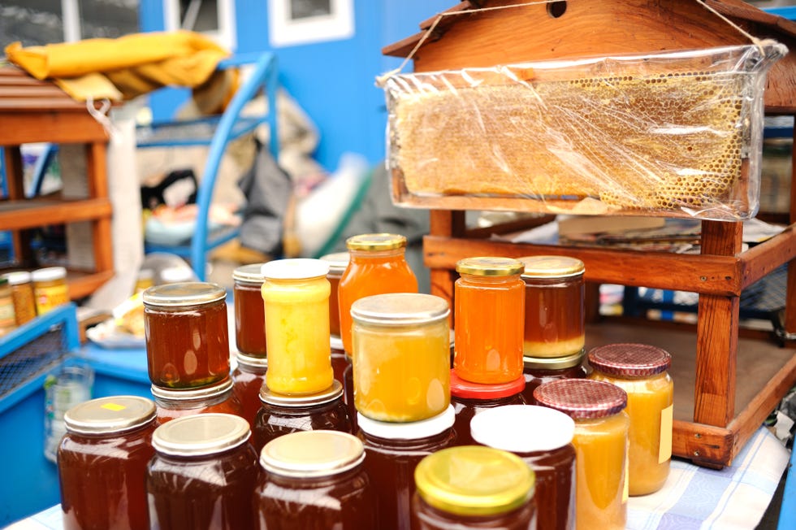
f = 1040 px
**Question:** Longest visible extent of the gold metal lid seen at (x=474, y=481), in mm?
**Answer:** Somewhere around 86 mm.

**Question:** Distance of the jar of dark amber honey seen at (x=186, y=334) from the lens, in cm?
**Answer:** Maybe 93.5 cm.

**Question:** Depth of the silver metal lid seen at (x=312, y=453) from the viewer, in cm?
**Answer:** The depth is 79.6 cm.

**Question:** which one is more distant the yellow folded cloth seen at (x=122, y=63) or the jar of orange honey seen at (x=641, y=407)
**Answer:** I think the yellow folded cloth.

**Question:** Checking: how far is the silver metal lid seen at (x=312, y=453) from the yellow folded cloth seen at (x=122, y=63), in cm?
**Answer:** About 164.9 cm.

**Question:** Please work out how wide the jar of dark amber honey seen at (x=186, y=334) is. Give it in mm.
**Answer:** About 74 mm, judging by the image.

